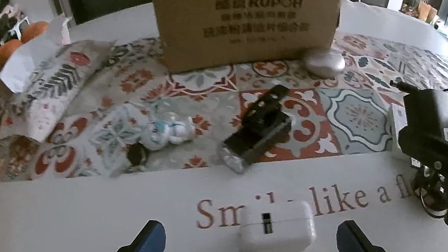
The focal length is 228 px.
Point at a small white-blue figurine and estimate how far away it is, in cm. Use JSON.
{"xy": [170, 134], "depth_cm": 19.7}
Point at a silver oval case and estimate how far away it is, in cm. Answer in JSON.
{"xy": [324, 63], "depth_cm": 26.1}
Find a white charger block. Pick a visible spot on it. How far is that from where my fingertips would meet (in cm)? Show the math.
Where the fingertips would meet: at (250, 219), depth ≈ 13.1 cm
White charger block: at (276, 235), depth ≈ 12.2 cm
Ahead = object depth - fingertip depth = 12.2 - 13.1 = -0.9 cm
Right of the fingertips ≈ 1.5 cm
Down from the fingertips ≈ 0.8 cm
Distance = sqrt(ahead^2 + right^2 + down^2) = sqrt((-0.9)^2 + 1.5^2 + 0.8^2) = 1.9 cm
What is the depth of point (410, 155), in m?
0.117
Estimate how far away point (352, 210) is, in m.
0.177
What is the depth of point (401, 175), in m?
0.195
